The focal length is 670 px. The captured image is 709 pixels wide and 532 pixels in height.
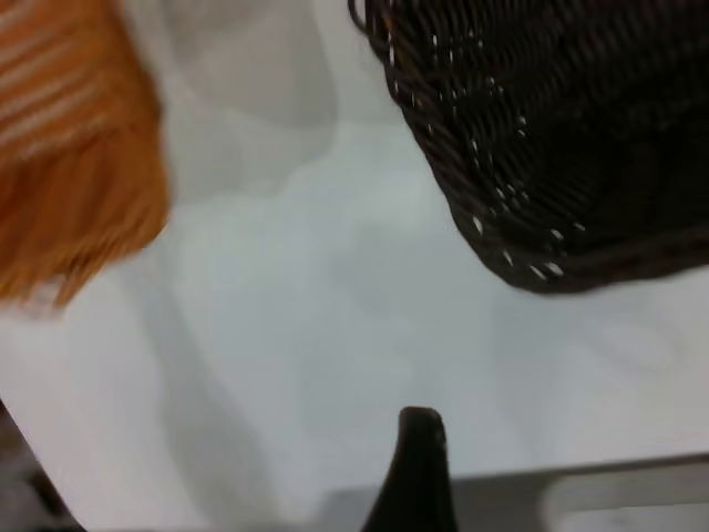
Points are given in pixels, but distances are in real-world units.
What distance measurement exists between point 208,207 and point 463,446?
0.789 ft

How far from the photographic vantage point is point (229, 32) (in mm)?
414

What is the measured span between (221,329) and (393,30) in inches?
12.62

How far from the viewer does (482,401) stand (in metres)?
0.412

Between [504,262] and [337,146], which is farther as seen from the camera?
[337,146]

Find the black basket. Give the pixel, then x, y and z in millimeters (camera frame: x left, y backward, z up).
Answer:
[553, 134], at (-94, -312, 63)

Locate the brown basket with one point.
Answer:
(68, 167)

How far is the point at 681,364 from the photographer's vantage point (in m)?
0.335

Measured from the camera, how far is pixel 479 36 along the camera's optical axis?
0.989ft

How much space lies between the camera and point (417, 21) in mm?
281

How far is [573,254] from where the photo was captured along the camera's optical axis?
0.246 metres

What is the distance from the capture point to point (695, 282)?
0.318 metres

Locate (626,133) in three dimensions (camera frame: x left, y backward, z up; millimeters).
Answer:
(-125, -306, 62)

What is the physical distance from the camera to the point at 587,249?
244 mm

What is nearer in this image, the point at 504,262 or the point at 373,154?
the point at 504,262

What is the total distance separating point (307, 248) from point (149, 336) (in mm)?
219

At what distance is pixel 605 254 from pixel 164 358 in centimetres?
44.1

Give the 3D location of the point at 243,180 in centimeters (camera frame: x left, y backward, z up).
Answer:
(7.1, -45.5, 6.2)

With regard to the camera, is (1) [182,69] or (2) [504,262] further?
(1) [182,69]
